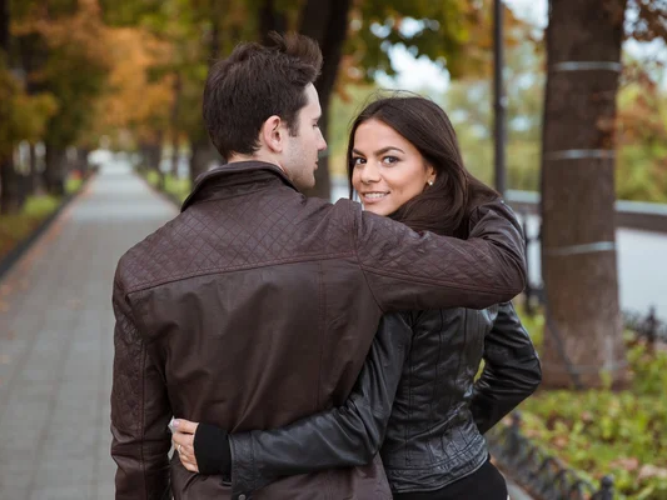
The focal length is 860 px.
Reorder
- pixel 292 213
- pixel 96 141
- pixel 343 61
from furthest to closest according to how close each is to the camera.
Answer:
1. pixel 96 141
2. pixel 343 61
3. pixel 292 213

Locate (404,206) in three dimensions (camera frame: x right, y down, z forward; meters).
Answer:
(0.19, -0.12, 2.30)

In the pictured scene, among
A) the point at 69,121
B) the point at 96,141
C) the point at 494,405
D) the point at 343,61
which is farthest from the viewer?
the point at 96,141

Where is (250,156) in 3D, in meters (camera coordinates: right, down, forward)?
(-0.20, -0.22, 2.06)

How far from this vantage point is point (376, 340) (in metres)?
2.04

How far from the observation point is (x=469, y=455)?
7.42 feet

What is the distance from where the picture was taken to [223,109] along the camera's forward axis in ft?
6.62

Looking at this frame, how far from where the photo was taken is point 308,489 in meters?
2.03

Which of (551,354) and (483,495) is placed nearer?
(483,495)

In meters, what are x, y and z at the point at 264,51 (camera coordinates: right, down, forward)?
(-0.16, -0.47, 2.04)

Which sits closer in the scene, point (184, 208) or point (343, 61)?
point (184, 208)

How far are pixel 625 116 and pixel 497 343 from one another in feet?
18.0

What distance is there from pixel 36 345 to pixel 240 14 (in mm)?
7761

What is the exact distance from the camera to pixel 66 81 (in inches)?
939

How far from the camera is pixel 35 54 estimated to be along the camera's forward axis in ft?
78.8

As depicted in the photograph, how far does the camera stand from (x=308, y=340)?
1.95 meters

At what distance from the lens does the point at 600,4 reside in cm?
670

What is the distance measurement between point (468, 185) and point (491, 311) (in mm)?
350

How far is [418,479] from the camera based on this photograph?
7.13 ft

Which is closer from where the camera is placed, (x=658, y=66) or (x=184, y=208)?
(x=184, y=208)

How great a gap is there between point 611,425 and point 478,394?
3496mm

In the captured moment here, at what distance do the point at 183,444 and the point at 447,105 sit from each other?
56.0 m

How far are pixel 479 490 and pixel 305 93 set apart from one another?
3.70 ft
